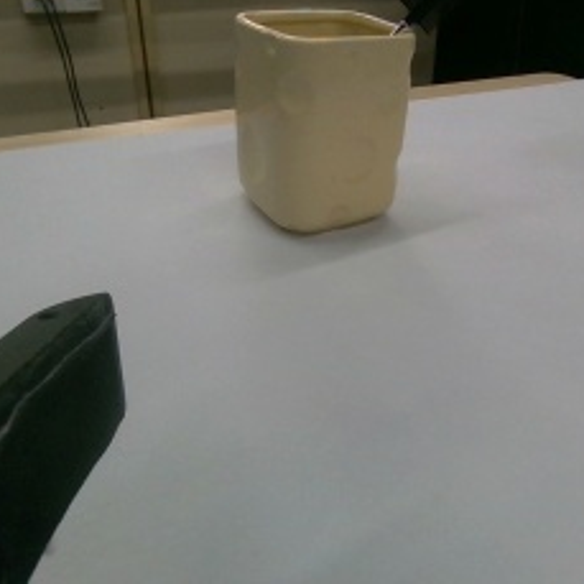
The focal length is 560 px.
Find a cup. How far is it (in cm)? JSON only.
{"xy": [327, 113], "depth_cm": 28.0}
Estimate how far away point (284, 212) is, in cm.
31.3
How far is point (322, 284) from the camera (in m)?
0.29
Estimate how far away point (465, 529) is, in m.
0.18
